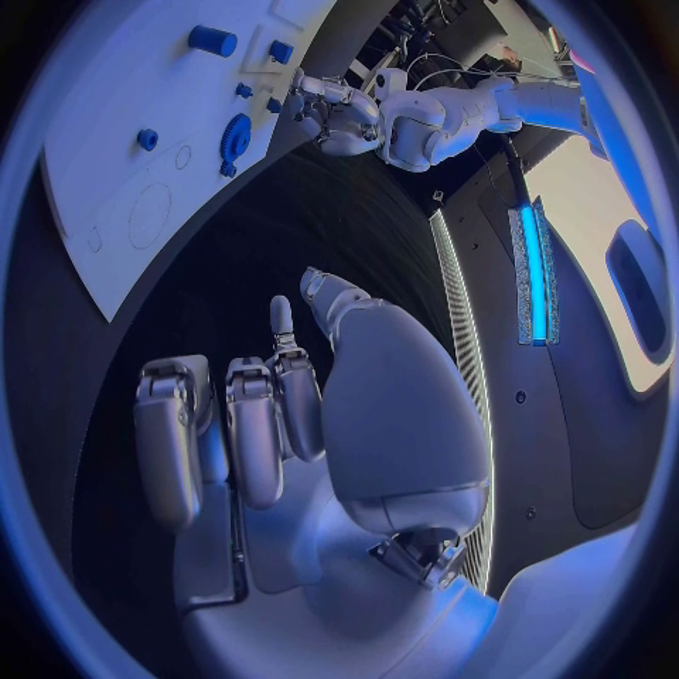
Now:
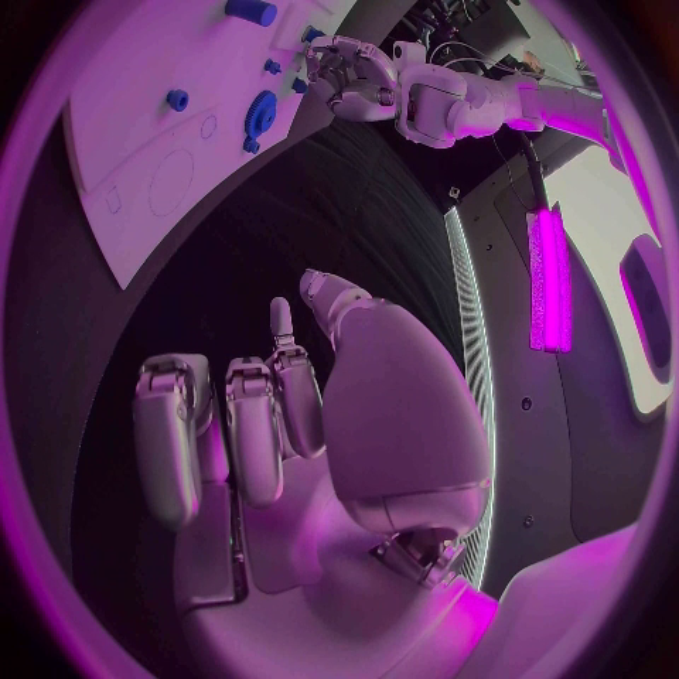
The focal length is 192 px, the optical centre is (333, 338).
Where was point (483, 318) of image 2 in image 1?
[472, 317]
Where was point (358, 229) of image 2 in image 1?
[343, 240]
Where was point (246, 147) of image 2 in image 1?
[223, 172]
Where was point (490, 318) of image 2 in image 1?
[479, 317]
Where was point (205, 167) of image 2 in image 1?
[183, 196]
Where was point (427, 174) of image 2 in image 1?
[411, 179]
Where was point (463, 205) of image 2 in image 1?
[447, 207]
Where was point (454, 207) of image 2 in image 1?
[439, 209]
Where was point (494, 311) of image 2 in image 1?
[482, 309]
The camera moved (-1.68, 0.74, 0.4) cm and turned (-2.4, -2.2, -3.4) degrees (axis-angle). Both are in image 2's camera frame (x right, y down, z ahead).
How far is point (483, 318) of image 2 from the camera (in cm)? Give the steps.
In image 1: (472, 317)
Lens distortion: too large to triangulate
Estimated depth ≈ 150.3 cm
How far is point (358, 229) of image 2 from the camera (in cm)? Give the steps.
In image 1: (343, 240)
Lens distortion: too large to triangulate
Estimated depth ≈ 109.2 cm
